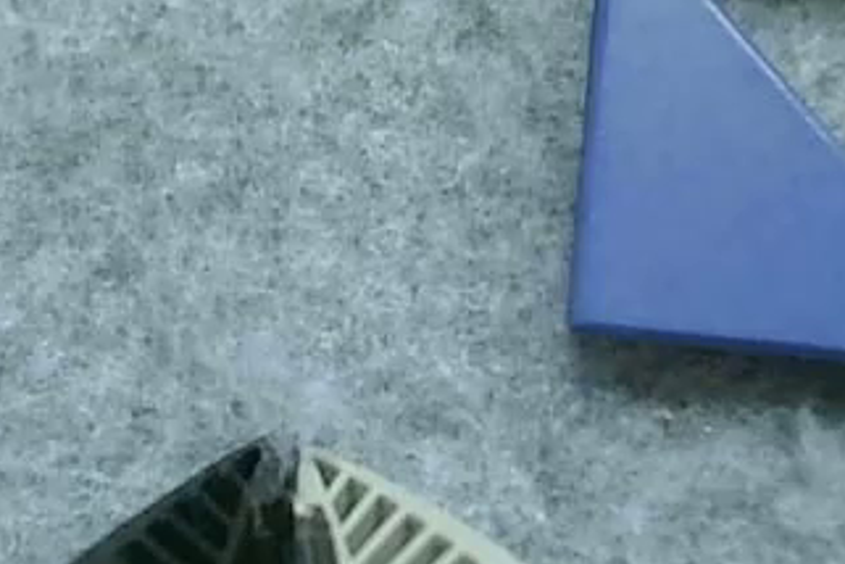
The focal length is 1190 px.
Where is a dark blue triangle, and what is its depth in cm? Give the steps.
Position in the image: (735, 233)
Opposite edges: (598, 330), (825, 130)
Span in the image = √((825 - 598)² + (330 - 130)²) = 303 px
Real span ≈ 3.1 cm
Distance from the camera = focal length × real span / span in the image = 1190 × 3.1 / 303 = 12.2 cm
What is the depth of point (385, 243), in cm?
13.4
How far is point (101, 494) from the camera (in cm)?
13.4
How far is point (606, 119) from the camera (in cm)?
12.4
